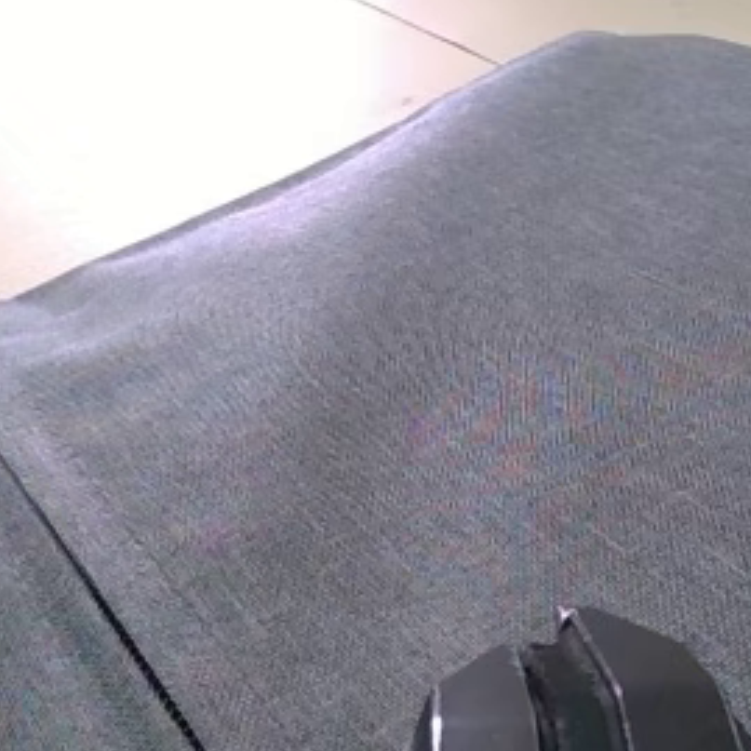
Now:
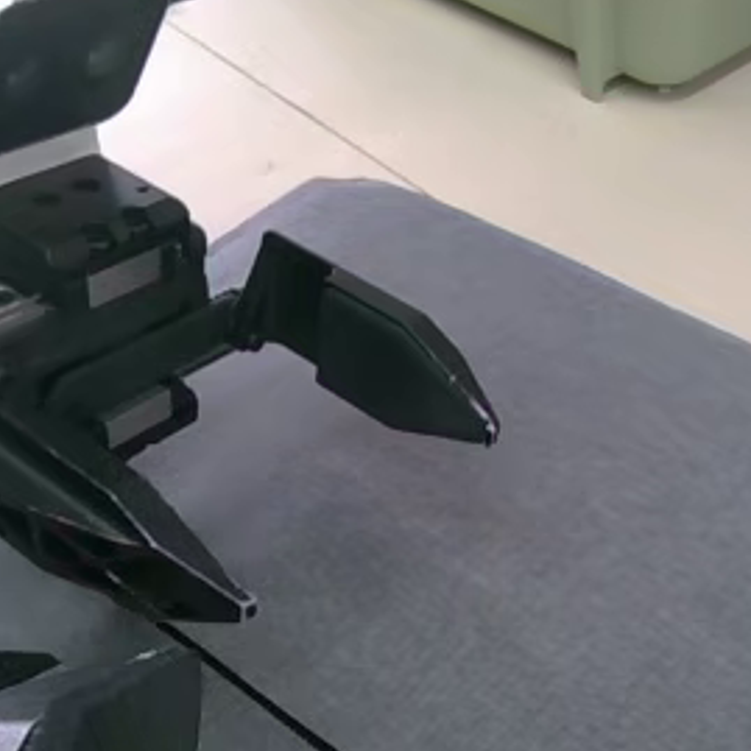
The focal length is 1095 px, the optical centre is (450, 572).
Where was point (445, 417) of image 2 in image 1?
moved
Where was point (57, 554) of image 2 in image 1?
moved
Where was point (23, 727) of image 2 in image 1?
on the gripper
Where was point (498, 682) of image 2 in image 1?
out of view
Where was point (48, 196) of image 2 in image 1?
out of view
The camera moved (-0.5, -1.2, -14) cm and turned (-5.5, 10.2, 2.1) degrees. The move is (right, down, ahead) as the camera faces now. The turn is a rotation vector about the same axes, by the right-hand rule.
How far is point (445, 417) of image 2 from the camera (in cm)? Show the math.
Same point in image 1: it moved, so can't triangulate
Depth by eye ≈ 25.8 cm
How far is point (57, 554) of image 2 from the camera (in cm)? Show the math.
Same point in image 1: it moved, so can't triangulate
Depth by eye ≈ 21.7 cm
